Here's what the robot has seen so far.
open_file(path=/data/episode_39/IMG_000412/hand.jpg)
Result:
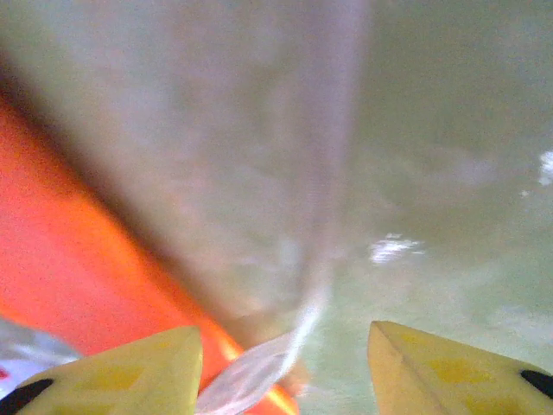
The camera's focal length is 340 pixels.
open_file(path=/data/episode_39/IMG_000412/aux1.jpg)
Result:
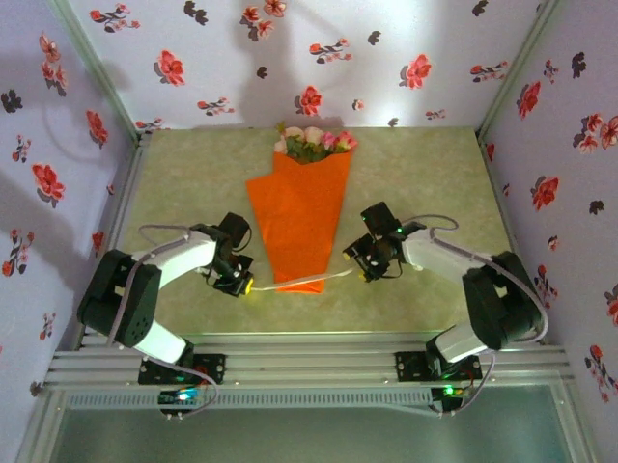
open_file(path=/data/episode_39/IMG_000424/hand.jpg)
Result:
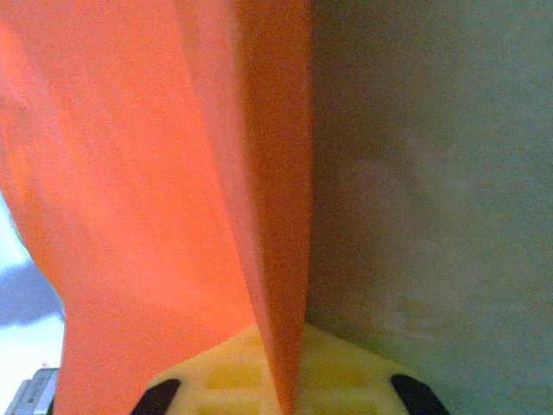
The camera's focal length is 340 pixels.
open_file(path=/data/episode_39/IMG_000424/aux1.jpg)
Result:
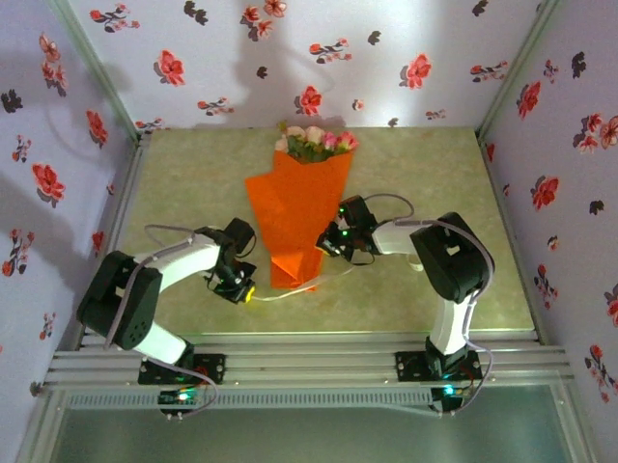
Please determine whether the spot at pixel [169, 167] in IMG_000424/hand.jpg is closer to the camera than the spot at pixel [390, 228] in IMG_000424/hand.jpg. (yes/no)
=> no
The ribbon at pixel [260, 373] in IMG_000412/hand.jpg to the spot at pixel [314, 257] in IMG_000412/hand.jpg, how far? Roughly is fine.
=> 9 centimeters
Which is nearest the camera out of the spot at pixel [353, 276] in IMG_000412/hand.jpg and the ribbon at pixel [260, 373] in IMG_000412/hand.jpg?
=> the spot at pixel [353, 276] in IMG_000412/hand.jpg
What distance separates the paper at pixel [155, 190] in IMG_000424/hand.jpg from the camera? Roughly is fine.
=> 12 centimeters
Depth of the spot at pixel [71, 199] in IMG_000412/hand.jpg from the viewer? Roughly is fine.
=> 14 centimeters
